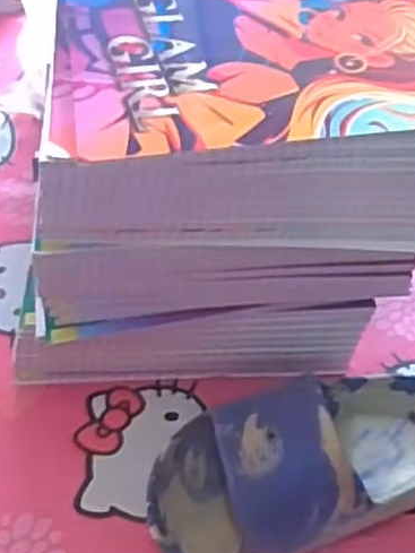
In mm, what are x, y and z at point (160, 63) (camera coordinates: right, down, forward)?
(-23, -103, 377)

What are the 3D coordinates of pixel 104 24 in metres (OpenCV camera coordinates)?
(-0.052, -0.128, 0.394)

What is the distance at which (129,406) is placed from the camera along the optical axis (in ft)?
1.543

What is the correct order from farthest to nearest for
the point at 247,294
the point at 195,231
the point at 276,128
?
1. the point at 247,294
2. the point at 195,231
3. the point at 276,128

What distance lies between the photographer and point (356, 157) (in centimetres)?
35.5

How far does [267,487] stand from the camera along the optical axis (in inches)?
15.49

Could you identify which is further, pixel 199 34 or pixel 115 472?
pixel 115 472

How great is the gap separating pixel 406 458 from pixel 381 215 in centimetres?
13.9

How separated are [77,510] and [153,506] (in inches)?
1.78

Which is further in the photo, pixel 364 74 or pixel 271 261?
pixel 271 261

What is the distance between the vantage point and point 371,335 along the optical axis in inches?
19.64

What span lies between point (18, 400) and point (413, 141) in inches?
10.57

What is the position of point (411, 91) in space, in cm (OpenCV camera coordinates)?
(9.8, -8.9, 36.7)

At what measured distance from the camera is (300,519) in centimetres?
39.2

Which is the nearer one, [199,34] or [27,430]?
[199,34]

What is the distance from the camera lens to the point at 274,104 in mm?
360

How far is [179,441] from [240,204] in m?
0.138

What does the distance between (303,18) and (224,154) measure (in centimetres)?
11.0

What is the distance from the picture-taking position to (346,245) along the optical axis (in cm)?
40.4

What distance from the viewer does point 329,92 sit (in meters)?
0.364

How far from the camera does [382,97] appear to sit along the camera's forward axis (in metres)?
0.362

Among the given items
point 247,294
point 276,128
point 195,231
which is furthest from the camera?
point 247,294

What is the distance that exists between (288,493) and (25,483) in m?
0.143
